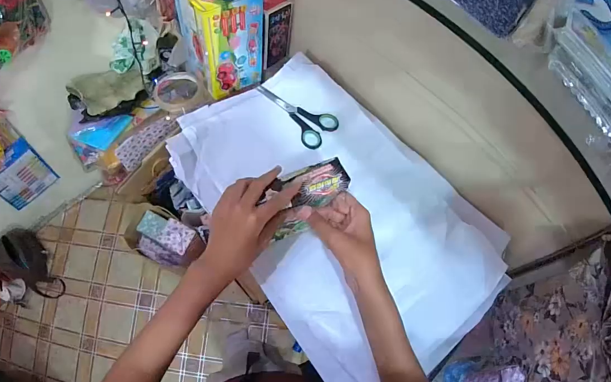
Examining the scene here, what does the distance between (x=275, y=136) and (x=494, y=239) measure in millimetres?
386

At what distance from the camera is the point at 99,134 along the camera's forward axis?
96.8 cm

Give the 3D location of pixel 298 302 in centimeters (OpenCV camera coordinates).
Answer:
(-0.7, 15.2, 45.5)

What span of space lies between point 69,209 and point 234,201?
150.2 cm

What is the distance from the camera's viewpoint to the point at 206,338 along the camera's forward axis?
127.5cm

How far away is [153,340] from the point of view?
330 millimetres

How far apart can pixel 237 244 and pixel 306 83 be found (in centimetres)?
34.0

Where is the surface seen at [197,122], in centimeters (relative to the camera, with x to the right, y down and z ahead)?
(-16.8, -11.3, 52.0)

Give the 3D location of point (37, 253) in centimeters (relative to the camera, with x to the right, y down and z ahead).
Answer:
(-126.8, 26.3, 124.6)

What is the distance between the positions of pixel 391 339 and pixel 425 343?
118 millimetres

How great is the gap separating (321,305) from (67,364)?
1371mm

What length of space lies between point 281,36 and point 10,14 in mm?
681

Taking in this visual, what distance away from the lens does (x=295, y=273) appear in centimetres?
46.9

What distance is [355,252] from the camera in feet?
1.242

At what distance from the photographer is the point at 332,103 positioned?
1.898 ft

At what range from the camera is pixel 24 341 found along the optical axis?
1.070 metres

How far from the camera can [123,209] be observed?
1.512 metres

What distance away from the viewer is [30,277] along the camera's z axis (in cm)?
119.0
